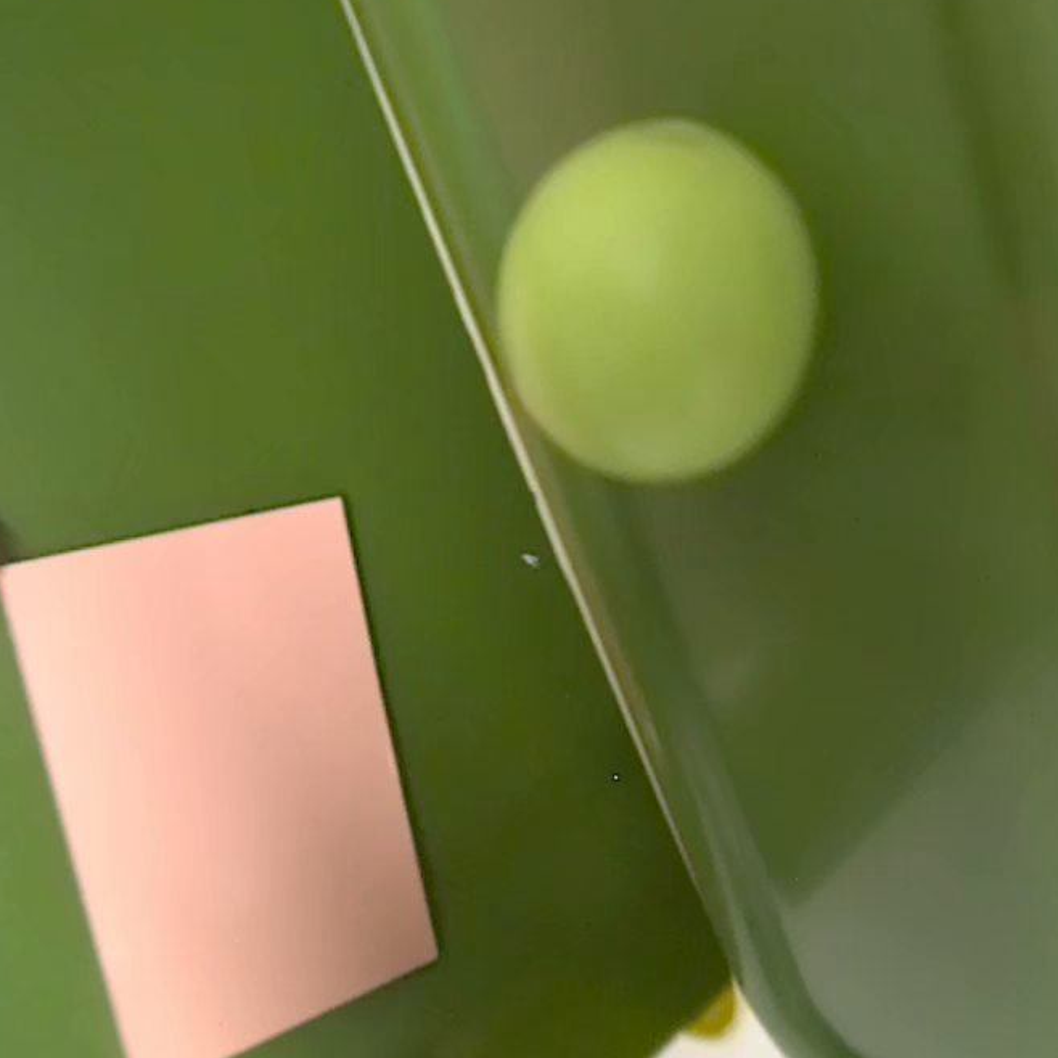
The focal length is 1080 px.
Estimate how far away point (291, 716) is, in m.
0.178
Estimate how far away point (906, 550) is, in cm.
8.5
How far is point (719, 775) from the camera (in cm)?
11.9
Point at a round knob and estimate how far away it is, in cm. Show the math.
Pixel: (655, 266)
Opposite edges: (499, 301), (817, 301)
Span in pixels = 817 − 499 = 318 px
True span ≈ 2.4 cm
Depth = focal length × true span ÷ span in pixels = 1080 × 2.4 ÷ 318 = 8.2 cm
